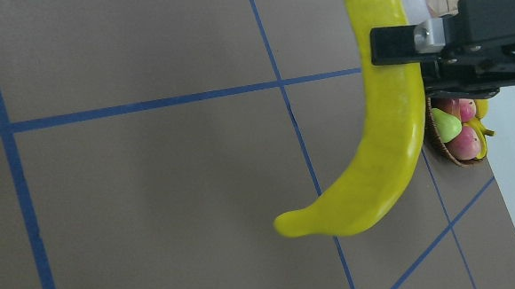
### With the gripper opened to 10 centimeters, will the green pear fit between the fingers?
yes

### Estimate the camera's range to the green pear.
96.5 centimeters

